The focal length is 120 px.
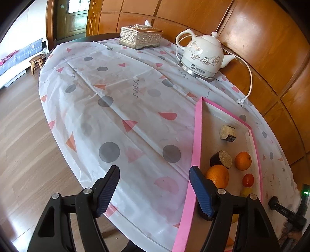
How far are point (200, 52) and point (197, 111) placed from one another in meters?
0.238

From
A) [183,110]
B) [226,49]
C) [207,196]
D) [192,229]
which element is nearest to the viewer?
[207,196]

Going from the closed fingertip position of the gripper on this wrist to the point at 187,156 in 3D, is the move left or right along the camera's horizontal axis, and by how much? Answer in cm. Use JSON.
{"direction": "right", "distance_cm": 5.3}

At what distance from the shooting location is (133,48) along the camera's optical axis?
39.1 cm

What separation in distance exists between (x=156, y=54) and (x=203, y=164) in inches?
17.21

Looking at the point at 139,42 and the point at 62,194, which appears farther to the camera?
the point at 139,42

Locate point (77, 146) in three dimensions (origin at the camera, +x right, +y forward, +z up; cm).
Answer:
(-12.2, 16.0, -1.8)

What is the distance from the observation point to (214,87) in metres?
0.337

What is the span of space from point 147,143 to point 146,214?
0.341ft

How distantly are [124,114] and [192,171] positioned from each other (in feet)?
0.474

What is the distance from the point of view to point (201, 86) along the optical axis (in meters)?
0.309

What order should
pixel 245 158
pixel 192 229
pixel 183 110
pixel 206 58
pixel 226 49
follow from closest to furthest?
pixel 192 229 → pixel 245 158 → pixel 183 110 → pixel 206 58 → pixel 226 49

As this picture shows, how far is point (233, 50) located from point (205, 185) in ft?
1.795

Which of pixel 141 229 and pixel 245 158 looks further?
pixel 245 158

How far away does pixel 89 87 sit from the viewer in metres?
0.211

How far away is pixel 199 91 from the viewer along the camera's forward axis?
0.305m

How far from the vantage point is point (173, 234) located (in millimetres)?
118

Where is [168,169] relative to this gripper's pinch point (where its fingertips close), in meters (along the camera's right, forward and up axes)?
(0.021, 0.035, -0.014)

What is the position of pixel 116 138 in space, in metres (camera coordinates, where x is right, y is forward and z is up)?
(-0.056, 0.169, -0.005)

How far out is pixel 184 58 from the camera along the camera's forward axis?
36.2cm

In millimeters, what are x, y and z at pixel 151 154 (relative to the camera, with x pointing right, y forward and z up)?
(-3, 171, -28)

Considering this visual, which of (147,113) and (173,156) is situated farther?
(147,113)

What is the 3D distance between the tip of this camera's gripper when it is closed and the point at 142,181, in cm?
3.5

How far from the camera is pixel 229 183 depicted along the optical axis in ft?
0.576

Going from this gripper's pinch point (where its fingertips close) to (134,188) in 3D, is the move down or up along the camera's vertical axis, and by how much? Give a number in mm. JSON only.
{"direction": "down", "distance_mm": 34}

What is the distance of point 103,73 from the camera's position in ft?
0.824

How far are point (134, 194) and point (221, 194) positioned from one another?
0.347 feet
